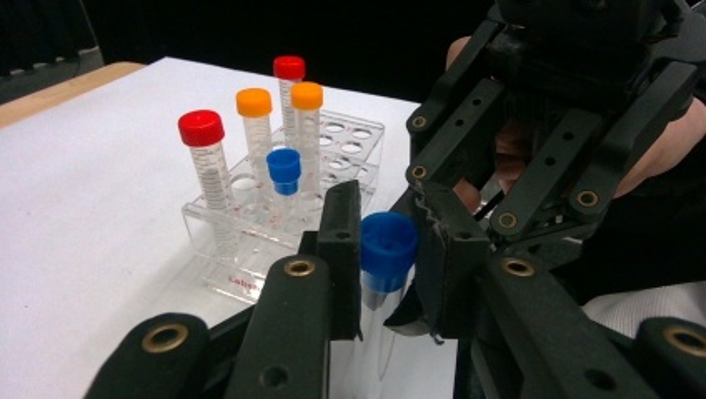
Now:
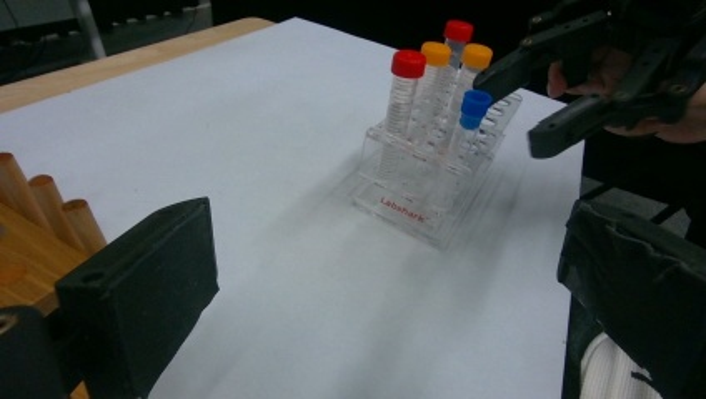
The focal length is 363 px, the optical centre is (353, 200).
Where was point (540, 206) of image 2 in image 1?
hidden
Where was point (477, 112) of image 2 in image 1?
[286, 176]
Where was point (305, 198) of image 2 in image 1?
[144, 290]
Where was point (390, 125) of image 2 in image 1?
[208, 198]
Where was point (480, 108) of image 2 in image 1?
[288, 172]
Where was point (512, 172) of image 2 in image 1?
hidden
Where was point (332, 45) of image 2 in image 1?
[204, 84]
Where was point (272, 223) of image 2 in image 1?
[93, 336]
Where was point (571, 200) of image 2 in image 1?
hidden
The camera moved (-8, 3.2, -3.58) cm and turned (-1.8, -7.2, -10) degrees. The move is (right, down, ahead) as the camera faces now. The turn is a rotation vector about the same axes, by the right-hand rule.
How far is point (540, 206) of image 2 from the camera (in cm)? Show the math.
Same point in image 1: hidden, so can't triangulate
Depth by eye ≈ 33.3 cm
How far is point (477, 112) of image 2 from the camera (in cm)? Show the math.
Same point in image 1: (286, 176)
Lens distortion: small
Corrected for the turn = (286, 176) rotated by (1.8, 7.2, 10) degrees = (338, 158)
Shift in x = 338 - 477 = -139 px
Pixels from centre = 338 - 353 = -15 px
Depth = (focal length · move right - pixels from centre · move ahead) / shift = (363 · (-8) - (-15) · (-3.58)) / (-139) = (-2904 - 53.7) / (-139) = -2957.7 / (-139) = 21.3 cm
